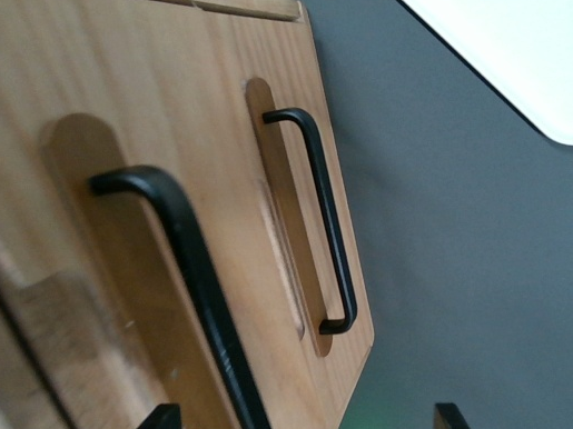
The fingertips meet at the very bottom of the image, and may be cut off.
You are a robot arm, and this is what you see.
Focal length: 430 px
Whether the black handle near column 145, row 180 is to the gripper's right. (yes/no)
no

